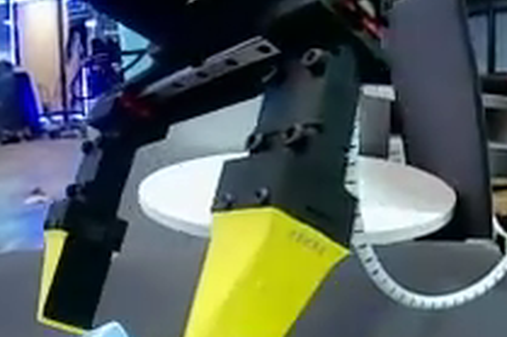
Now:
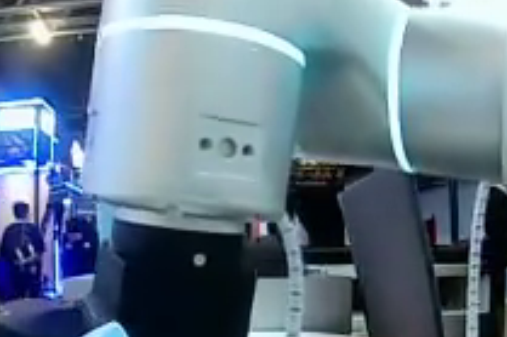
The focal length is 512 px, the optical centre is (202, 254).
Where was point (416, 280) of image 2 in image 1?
[462, 109]
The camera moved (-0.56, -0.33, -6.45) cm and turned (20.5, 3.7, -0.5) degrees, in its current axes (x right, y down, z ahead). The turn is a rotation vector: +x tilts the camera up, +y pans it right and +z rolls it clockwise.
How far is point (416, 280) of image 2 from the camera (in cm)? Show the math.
Match in image 1: (462, 109)
Lens distortion: too large to triangulate
Depth by eye: about 100.7 cm
